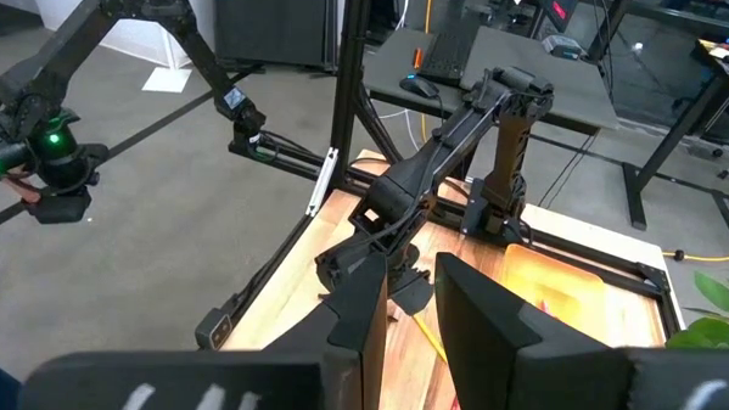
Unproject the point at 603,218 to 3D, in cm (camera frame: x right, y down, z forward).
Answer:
(143.9, 8.1, 231.5)

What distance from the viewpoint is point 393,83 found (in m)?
1.266

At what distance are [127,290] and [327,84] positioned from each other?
89.05 inches

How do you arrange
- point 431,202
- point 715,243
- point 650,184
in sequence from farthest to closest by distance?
point 650,184
point 715,243
point 431,202

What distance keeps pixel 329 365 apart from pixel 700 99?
2850 mm

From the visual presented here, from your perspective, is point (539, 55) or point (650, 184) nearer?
point (539, 55)

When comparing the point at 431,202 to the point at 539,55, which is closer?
the point at 431,202

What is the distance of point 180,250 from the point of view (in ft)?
5.902

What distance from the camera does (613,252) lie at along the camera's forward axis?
889 millimetres

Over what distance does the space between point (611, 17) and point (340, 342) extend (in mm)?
1818

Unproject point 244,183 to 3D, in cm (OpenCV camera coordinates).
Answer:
(-66.6, -12.2, 220.8)

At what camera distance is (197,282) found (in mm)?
1677

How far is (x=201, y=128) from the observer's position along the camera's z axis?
8.406 ft

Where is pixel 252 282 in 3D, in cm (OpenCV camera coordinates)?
(-19.8, 13.8, 70.7)

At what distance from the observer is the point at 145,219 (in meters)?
1.914

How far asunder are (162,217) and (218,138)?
746 mm

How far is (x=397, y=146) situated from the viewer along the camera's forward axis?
8.693 ft

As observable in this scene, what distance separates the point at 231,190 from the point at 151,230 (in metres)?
0.446

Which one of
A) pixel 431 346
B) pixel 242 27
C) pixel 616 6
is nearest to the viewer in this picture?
pixel 431 346

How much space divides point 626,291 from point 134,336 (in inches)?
62.04

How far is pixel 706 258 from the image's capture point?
7.095 ft

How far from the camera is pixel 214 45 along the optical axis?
3108 mm

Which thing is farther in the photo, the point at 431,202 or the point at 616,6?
the point at 616,6
